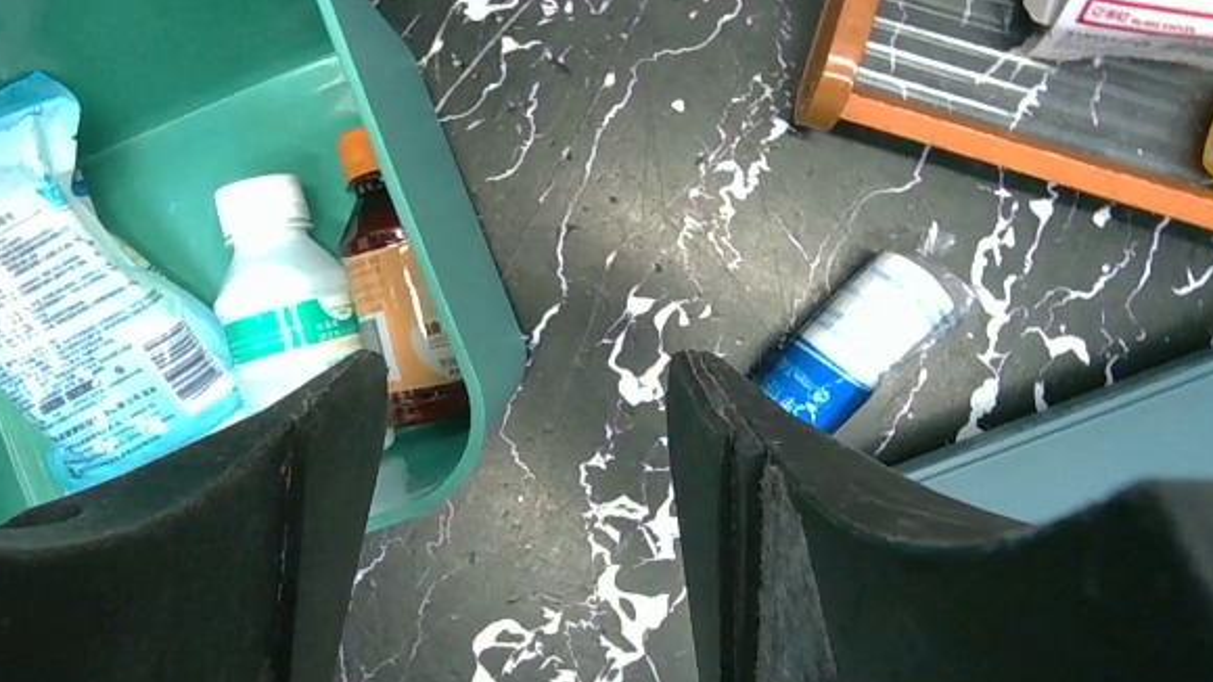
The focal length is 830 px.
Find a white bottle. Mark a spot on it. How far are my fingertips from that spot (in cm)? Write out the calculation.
Where the fingertips would meet: at (525, 366), depth ≈ 14.9 cm
White bottle: at (283, 306), depth ≈ 26.3 cm
Ahead = object depth - fingertip depth = 26.3 - 14.9 = 11.4 cm
Right of the fingertips ≈ -8.4 cm
Down from the fingertips ≈ -0.6 cm
Distance = sqrt(ahead^2 + right^2 + down^2) = sqrt(11.4^2 + (-8.4)^2 + (-0.6)^2) = 14.2 cm
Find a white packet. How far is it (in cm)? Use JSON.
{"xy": [101, 350], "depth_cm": 28.1}
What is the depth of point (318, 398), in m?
0.113
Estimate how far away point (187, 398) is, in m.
0.287
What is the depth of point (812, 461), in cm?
9.0
